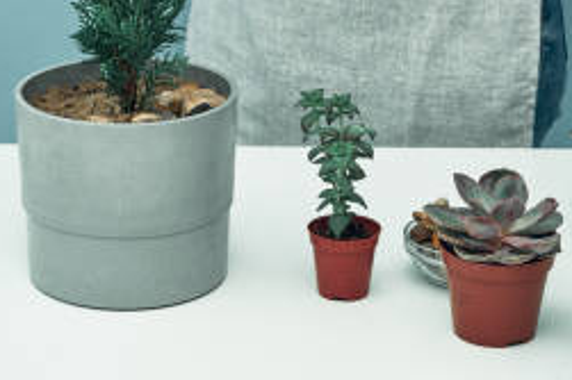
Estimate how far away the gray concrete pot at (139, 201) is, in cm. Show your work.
Opposite edges: (94, 62), (94, 309)
Real size ≈ 19.2 cm
Size in pixels = 309 - 62 = 247 px
Focal length ≈ 1360 px
Depth = focal length × real size / size in pixels = 1360 × 19.2 / 247 = 105.7 cm
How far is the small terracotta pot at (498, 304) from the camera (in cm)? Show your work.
Opposite edges: (442, 259), (554, 259)
Real size ≈ 8.3 cm
Size in pixels = 554 - 442 = 112 px
Depth = focal length × real size / size in pixels = 1360 × 8.3 / 112 = 100.8 cm
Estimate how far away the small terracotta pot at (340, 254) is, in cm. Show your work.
Opposite edges: (354, 215), (353, 302)
Real size ≈ 7.0 cm
Size in pixels = √((354 - 353)² + (302 - 215)²) = 87 px
Depth = focal length × real size / size in pixels = 1360 × 7.0 / 87 = 109.4 cm
